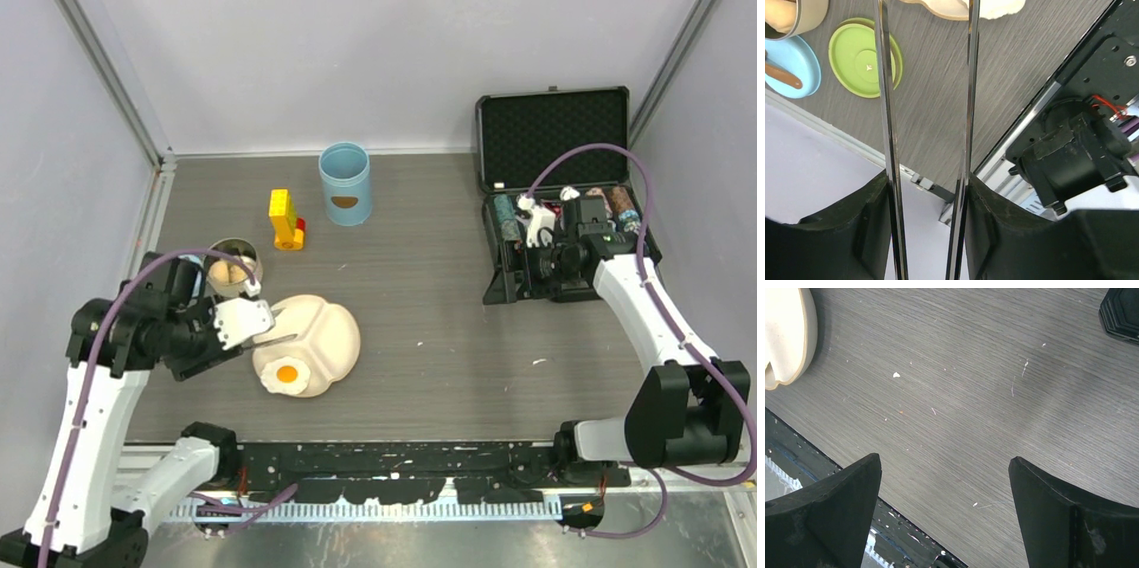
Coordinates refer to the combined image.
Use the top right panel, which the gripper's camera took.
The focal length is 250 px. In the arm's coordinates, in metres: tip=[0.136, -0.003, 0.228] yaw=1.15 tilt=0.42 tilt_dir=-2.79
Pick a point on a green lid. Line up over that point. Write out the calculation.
Green lid: pixel (865, 55)
Spot straight below the gripper: (980, 66)
Gap right in the image ≈ -0.158 m
Gap up in the image ≈ 0.006 m
Image right, in the arm's axes = (cos(yaw), sin(yaw)) = (cos(1.15), sin(1.15)) = (0.408, 0.913)
Image up, in the arm's axes = (-sin(yaw), cos(yaw)) = (-0.913, 0.408)
Move = gap right · image right + gap up · image up = -0.158 · (0.408, 0.913) + 0.006 · (-0.913, 0.408) = (-0.070, -0.142) m
Goal = tip + move = (0.136, -0.003) + (-0.070, -0.142) = (0.066, -0.145) m
Distance to move = √((-0.070)² + (-0.142)²) = 0.158 m
Lined up already (within 0.02 m)? 0.158 ≥ 0.02, so no
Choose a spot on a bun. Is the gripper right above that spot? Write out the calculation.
Bun: pixel (777, 14)
Spot straight below the gripper: (980, 66)
Gap right in the image ≈ -0.240 m
Gap up in the image ≈ 0.060 m
Image right, in the arm's axes = (cos(yaw), sin(yaw)) = (cos(1.15), sin(1.15)) = (0.408, 0.913)
Image up, in the arm's axes = (-sin(yaw), cos(yaw)) = (-0.913, 0.408)
Move = gap right · image right + gap up · image up = -0.240 · (0.408, 0.913) + 0.060 · (-0.913, 0.408) = (-0.153, -0.195) m
Goal = tip + move = (0.136, -0.003) + (-0.153, -0.195) = (-0.017, -0.198) m
Distance to move = √((-0.153)² + (-0.195)²) = 0.248 m
Lined up (within 0.02 m)? 0.248 ≥ 0.02, so no
